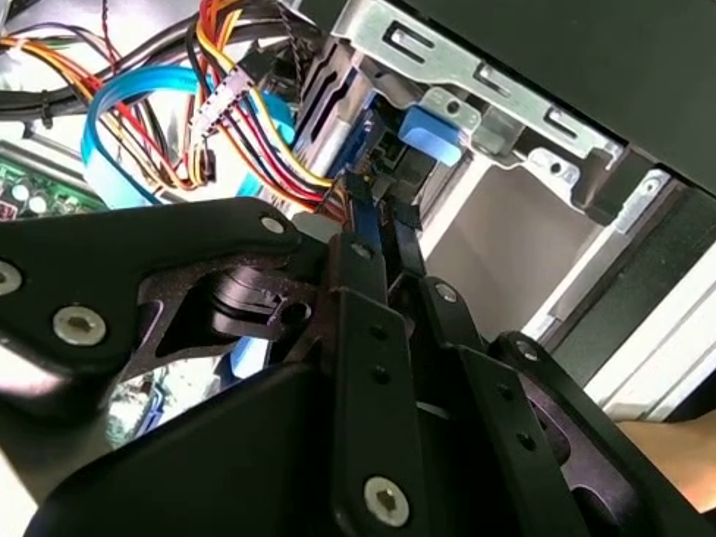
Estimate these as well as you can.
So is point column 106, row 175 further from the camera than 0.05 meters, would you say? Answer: Yes
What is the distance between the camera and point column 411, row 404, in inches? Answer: ~3.2 inches
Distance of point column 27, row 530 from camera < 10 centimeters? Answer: Yes
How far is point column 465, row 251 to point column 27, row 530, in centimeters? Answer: ~24.0 centimeters
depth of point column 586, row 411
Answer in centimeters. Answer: ~11.2 centimeters
